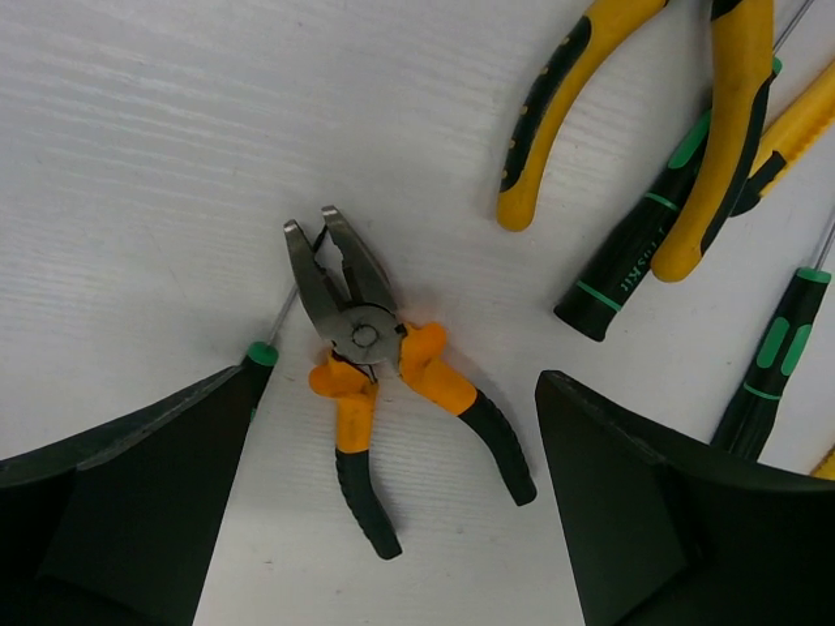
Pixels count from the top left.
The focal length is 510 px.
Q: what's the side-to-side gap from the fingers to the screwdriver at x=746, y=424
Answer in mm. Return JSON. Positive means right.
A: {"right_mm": 139}
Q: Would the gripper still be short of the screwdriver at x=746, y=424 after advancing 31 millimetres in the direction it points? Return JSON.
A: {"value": false}
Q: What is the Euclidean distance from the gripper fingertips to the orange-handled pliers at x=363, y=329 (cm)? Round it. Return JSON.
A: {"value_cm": 2}
